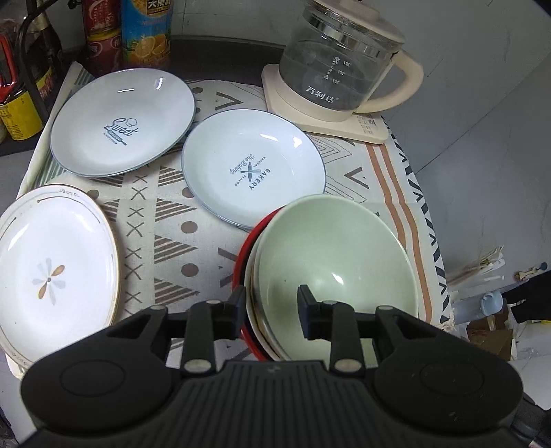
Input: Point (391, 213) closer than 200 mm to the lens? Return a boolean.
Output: false
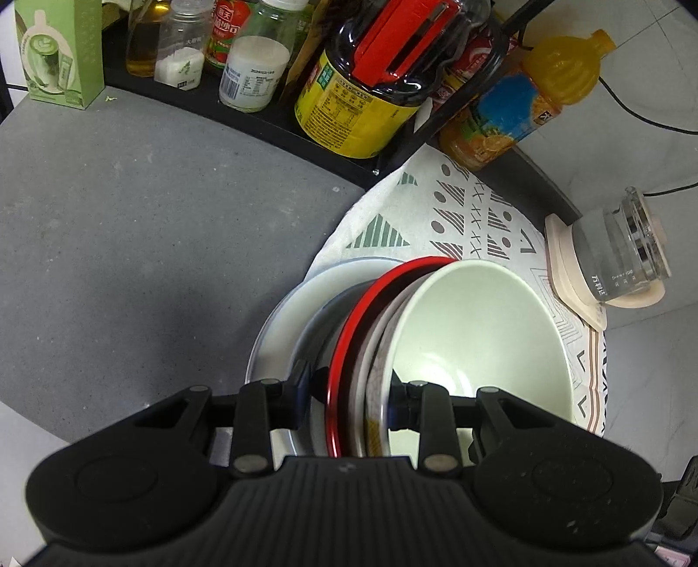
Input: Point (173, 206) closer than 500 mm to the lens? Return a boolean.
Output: true
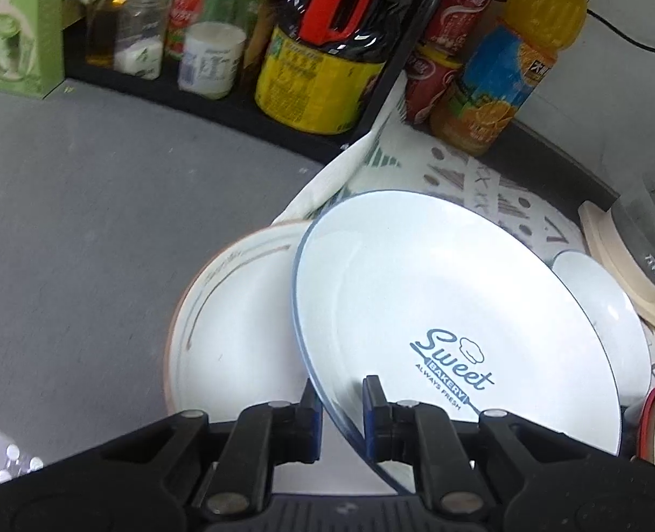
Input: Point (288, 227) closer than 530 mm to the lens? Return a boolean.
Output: true
